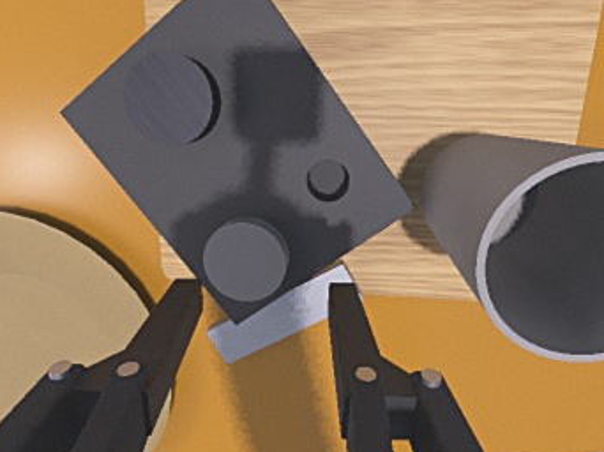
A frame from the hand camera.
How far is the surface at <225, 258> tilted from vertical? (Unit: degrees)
90
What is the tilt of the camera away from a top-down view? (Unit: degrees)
18
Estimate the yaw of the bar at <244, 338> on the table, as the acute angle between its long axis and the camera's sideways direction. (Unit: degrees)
30
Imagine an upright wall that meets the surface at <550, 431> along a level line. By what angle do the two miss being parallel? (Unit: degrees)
90
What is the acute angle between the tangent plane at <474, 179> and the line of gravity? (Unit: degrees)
1
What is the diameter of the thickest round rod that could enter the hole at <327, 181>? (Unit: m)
0.024
